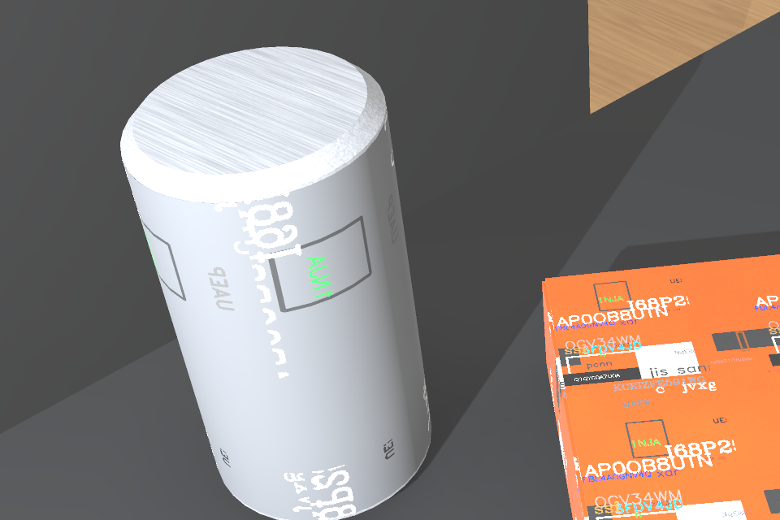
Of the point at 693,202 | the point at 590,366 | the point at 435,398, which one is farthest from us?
the point at 693,202

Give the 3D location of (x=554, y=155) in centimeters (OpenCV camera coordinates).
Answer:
(6.5, -4.1, 47.9)

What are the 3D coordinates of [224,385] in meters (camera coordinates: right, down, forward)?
(-0.043, 0.033, 0.317)

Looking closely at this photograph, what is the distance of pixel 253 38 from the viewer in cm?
78.4

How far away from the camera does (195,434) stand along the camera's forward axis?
1.257 ft

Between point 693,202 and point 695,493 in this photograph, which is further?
point 693,202

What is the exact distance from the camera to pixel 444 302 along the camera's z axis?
418 millimetres

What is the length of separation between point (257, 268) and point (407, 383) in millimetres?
68

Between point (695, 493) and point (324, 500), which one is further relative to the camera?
point (324, 500)

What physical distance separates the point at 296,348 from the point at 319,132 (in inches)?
2.20

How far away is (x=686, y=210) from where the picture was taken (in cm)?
44.2

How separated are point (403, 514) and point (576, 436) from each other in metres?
0.061

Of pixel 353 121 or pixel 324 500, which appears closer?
pixel 353 121

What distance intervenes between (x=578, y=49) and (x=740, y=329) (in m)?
0.665

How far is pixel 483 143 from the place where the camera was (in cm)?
96.0

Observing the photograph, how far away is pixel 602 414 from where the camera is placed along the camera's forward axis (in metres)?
0.322

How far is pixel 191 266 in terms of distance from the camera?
0.956 ft

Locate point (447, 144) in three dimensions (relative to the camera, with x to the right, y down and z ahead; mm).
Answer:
(44, -89, 935)

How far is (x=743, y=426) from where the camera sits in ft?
1.025

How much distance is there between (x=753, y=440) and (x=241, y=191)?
0.144 meters

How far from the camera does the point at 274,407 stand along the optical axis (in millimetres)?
316

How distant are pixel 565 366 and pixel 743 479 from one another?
59mm

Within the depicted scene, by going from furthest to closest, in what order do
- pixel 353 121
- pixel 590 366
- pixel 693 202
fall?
pixel 693 202 → pixel 590 366 → pixel 353 121
